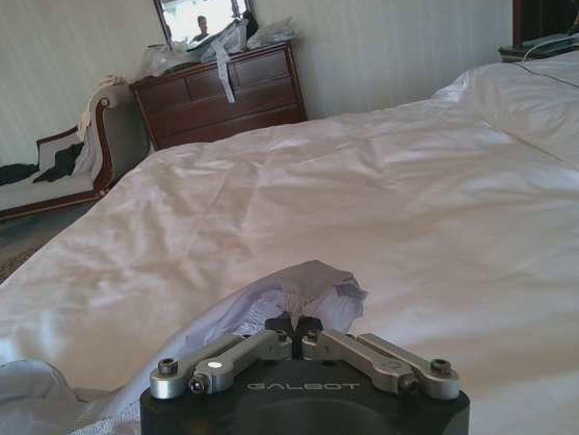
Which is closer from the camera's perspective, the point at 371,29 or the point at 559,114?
the point at 559,114

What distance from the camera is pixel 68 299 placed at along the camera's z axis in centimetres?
61.4

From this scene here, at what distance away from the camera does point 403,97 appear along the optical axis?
3.31m

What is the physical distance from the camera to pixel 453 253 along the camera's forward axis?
506 millimetres

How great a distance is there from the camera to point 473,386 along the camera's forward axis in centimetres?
33.5

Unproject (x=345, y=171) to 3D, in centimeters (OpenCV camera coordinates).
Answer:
(12.3, -10.2, 91.0)

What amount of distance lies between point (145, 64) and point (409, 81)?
2.02 meters

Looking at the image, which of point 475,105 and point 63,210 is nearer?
point 475,105

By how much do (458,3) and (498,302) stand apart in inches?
128.42

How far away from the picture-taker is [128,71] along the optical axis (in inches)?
129.85

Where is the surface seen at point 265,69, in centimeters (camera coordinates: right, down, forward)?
(-16.6, -101.1, 280.0)

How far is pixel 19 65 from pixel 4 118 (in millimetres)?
509

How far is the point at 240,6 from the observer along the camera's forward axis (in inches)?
120.23

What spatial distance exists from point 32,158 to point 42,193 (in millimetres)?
916

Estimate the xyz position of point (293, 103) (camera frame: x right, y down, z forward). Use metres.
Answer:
(0.026, -0.799, 2.887)

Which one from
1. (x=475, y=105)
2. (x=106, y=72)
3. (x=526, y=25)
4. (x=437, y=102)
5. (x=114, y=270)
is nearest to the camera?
(x=114, y=270)

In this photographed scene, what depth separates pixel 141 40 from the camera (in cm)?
320.2

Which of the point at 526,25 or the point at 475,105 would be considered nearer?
the point at 475,105

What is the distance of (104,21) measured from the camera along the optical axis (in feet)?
10.34

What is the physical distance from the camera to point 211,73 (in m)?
2.81

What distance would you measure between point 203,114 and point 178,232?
7.660 ft

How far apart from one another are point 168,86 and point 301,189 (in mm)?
2364

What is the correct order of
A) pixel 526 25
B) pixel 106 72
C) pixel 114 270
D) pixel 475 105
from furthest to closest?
pixel 106 72 > pixel 526 25 > pixel 475 105 > pixel 114 270
